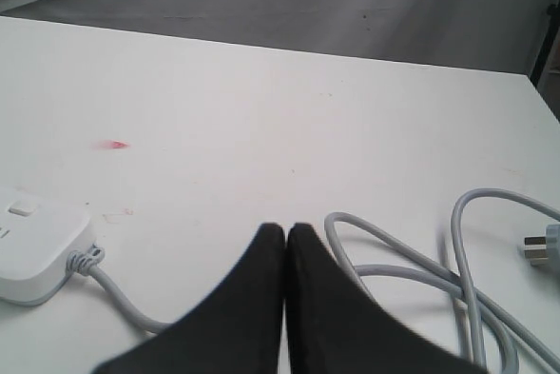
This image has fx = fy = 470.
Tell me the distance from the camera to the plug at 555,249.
About 0.351 m
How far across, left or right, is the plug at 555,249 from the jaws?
Right by 0.205 m
